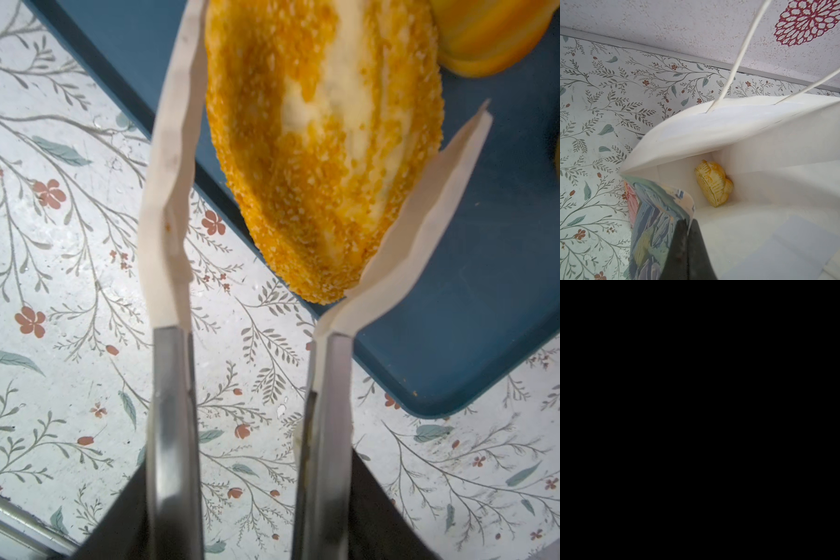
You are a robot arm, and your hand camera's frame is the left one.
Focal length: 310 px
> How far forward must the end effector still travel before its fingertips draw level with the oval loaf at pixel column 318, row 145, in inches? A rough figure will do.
About 2 in
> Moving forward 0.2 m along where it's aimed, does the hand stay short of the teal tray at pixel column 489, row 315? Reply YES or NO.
NO
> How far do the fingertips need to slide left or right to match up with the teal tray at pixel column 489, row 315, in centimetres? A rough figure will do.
16 cm to the right
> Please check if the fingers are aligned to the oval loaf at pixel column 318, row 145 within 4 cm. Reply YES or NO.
NO
